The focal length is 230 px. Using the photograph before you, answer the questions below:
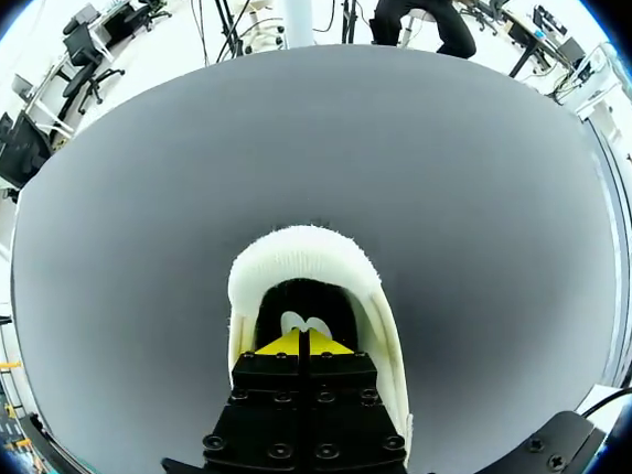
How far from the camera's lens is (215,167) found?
197 millimetres

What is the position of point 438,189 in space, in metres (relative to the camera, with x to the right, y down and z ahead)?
(0.113, -0.044, 0.191)

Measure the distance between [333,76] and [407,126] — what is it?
4.03 inches

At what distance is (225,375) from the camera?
0.159 metres

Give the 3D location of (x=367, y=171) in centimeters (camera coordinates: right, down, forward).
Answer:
(4.5, -5.7, 19.4)

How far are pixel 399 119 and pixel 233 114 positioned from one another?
0.569 ft

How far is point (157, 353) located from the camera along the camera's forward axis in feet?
0.528

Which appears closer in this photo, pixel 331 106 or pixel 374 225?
pixel 374 225

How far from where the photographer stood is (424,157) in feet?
0.650

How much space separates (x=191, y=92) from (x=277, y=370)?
0.313 metres

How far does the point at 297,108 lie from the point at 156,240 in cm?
19.0

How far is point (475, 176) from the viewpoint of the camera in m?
0.195

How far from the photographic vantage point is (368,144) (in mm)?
200

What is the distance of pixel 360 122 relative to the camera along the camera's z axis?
20.6 cm

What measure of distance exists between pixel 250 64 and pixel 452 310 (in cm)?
35.2

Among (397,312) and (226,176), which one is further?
(226,176)

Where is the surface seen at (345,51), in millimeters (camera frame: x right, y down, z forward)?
(42, -245, 234)

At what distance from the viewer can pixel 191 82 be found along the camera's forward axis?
228 mm

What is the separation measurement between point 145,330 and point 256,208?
0.161m

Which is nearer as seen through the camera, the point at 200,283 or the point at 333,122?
the point at 200,283

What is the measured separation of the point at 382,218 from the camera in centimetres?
18.5
